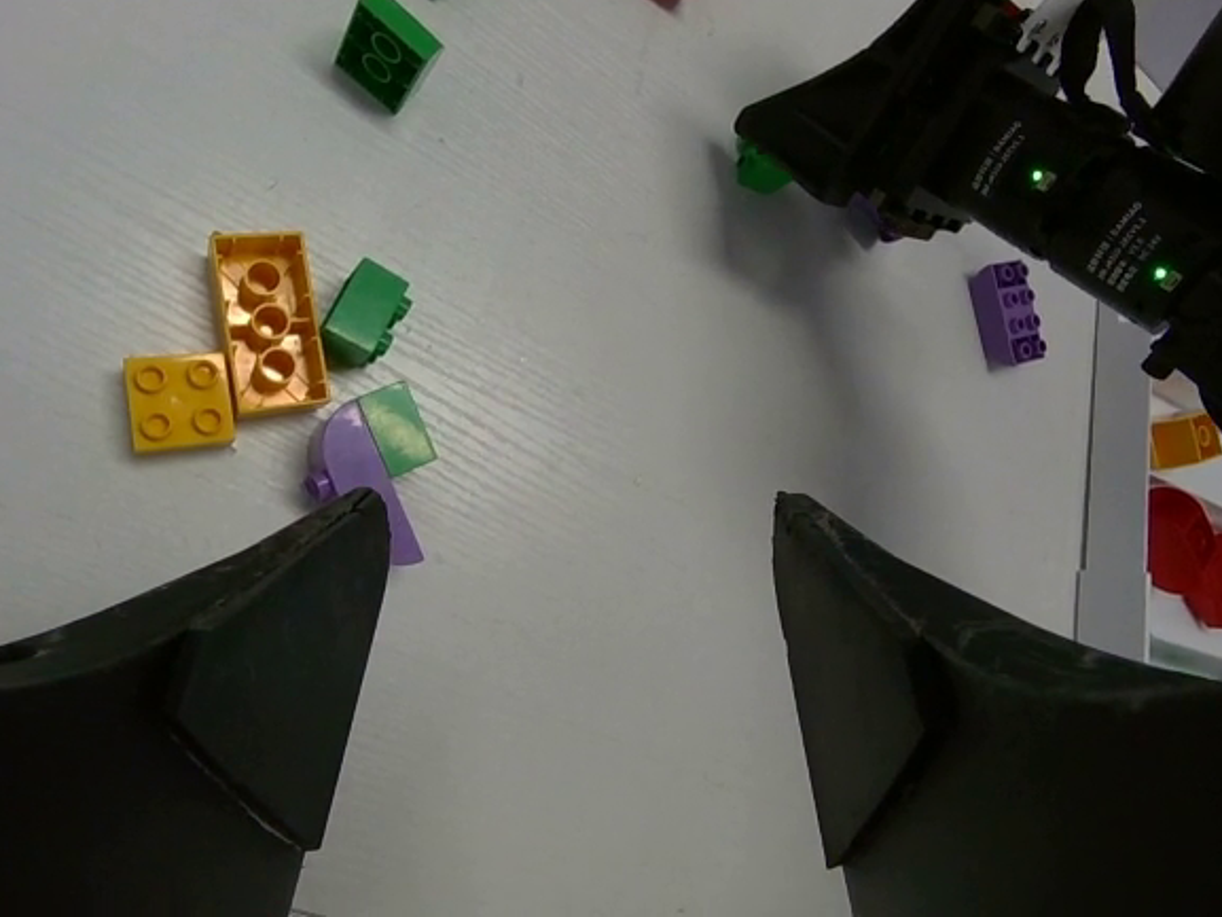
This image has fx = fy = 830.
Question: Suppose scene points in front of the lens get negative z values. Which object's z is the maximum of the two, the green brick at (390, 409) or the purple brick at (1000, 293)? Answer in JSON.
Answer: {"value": "the green brick"}

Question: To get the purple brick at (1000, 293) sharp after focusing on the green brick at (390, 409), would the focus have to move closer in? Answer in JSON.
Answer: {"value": "no"}

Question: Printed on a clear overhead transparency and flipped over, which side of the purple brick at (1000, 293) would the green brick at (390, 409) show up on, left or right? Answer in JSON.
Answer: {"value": "right"}

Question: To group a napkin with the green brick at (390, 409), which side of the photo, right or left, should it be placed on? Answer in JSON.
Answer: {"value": "left"}

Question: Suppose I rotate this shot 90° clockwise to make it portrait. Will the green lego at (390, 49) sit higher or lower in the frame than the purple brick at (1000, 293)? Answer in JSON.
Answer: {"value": "higher"}

